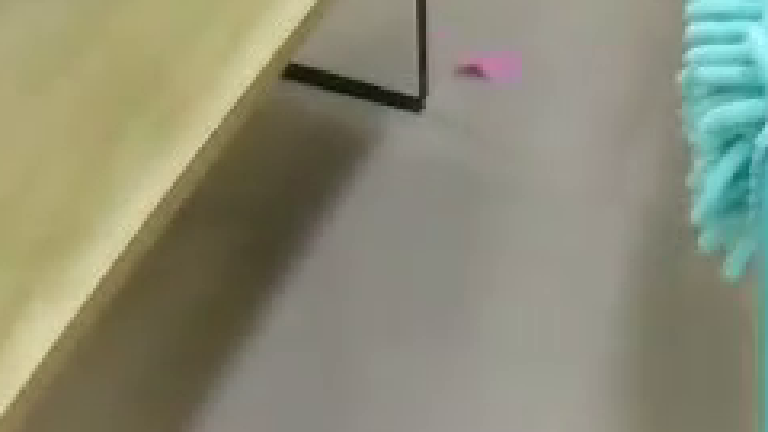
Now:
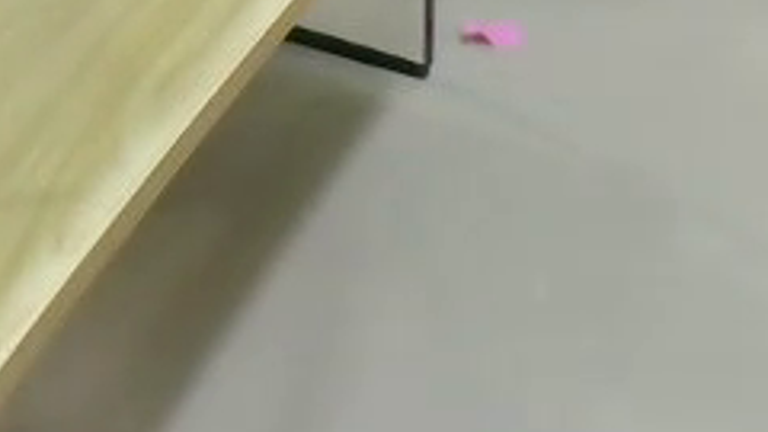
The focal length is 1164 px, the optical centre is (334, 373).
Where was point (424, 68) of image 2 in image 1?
[419, 102]
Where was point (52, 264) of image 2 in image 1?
[50, 312]
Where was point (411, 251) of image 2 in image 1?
[409, 285]
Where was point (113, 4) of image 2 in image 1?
[106, 48]
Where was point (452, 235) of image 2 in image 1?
[450, 268]
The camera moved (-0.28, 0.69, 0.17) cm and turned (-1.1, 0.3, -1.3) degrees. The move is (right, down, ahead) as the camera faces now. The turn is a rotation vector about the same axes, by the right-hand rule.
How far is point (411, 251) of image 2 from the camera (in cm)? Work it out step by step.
Match in image 1: (409, 285)
Lens distortion: small
Without the rotation = (409, 285) rotated by (1.1, -0.3, 1.3) degrees = (405, 264)
Shift in y = 264 - 251 = 13 px
Pixels from centre = 264 - 373 = -109 px
Depth = (focal length · move down - pixels from centre · move ahead) / shift = (1164 · 0.69 - (-109) · 0.17) / 13 = (803.16 - (-18.53)) / 13 = 821.69 / 13 = 63.2 cm
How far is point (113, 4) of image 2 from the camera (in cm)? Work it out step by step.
Match in image 1: (106, 48)
Lens distortion: too large to triangulate
Depth ≈ 50.0 cm
